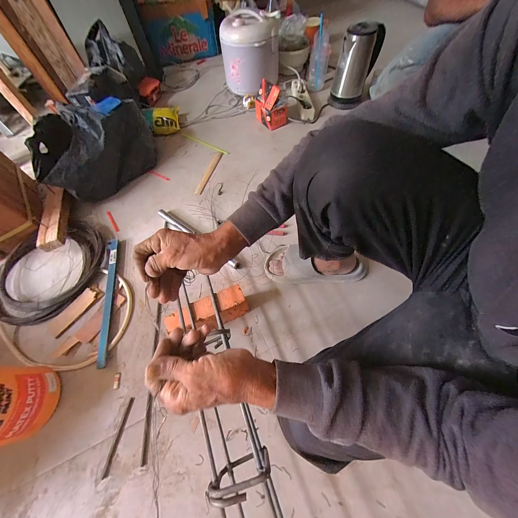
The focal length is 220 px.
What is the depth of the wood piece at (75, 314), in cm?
61.9
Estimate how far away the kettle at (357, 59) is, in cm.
95.5
